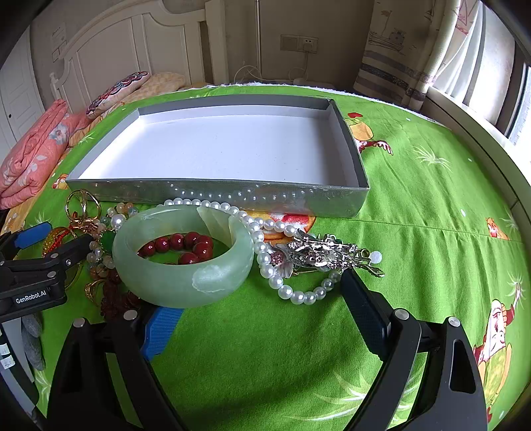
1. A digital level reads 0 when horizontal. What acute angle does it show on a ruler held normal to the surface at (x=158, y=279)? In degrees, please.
69°
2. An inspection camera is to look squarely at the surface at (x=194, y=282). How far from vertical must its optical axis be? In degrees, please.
39°
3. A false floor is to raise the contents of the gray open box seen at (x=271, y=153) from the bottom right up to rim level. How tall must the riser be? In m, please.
0.030 m
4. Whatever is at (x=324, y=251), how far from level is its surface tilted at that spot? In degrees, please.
8°
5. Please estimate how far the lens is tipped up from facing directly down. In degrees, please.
38°
